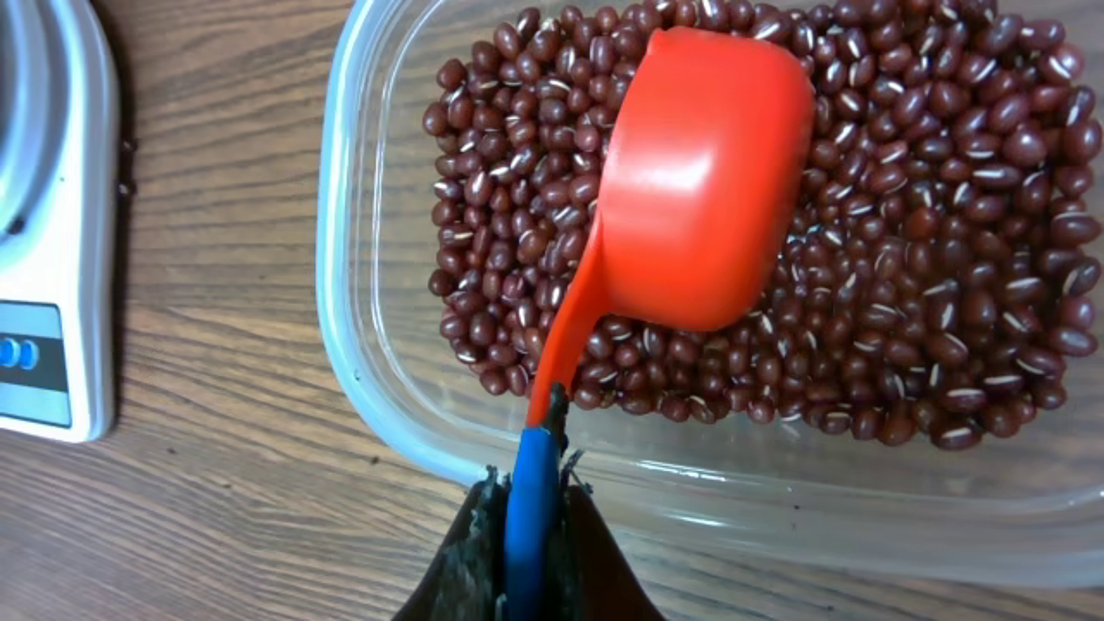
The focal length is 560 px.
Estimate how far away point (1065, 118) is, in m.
0.105
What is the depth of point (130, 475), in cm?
25.2
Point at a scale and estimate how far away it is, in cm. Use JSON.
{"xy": [59, 85], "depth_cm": 23.0}
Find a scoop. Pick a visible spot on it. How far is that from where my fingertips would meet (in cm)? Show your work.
Where the fingertips would meet: at (546, 514), depth ≈ 9.5 cm
Scoop: at (715, 119), depth ≈ 9.9 cm
Ahead = object depth - fingertip depth = 9.9 - 9.5 = 0.4 cm
Right of the fingertips ≈ 3.0 cm
Down from the fingertips ≈ -6.8 cm
Straight-line distance = sqrt(ahead^2 + right^2 + down^2) = sqrt(0.4^2 + 3.0^2 + (-6.8)^2) = 7.4 cm
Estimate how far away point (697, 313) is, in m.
0.109
